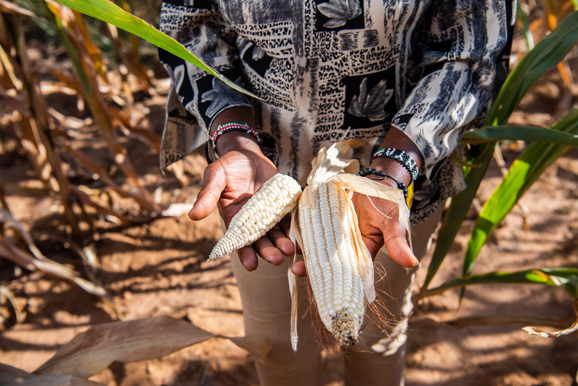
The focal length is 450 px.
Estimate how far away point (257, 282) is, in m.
0.656
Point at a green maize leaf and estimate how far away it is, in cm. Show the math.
Pixel: (458, 212)
Edge pixels: (421, 290), (489, 146)
Apparent span = √((489 − 421)² + (290 − 146)²) = 159 px
Actual span ≈ 27.5 cm
Depth = focal length × actual span ÷ apparent span = 450 × 27.5 ÷ 159 = 77.8 cm
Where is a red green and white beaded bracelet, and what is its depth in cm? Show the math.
Pixel: (232, 128)
Edge pixels: (212, 134), (253, 129)
Apparent span = √((253 − 212)² + (134 − 129)²) = 41 px
Actual span ≈ 5.6 cm
Depth = focal length × actual span ÷ apparent span = 450 × 5.6 ÷ 41 = 61.5 cm
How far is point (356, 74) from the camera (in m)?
0.591
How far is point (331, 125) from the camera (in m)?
0.631
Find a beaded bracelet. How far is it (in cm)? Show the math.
Pixel: (385, 177)
Edge pixels: (360, 170), (407, 189)
Apparent span = √((407 − 360)² + (189 − 170)²) = 51 px
Actual span ≈ 6.2 cm
Depth = focal length × actual span ÷ apparent span = 450 × 6.2 ÷ 51 = 54.7 cm
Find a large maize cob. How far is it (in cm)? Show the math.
Pixel: (337, 243)
Edge pixels: (336, 338), (339, 144)
Apparent span = √((339 − 336)² + (338 − 144)²) = 194 px
Actual span ≈ 23.0 cm
Depth = focal length × actual span ÷ apparent span = 450 × 23.0 ÷ 194 = 53.4 cm
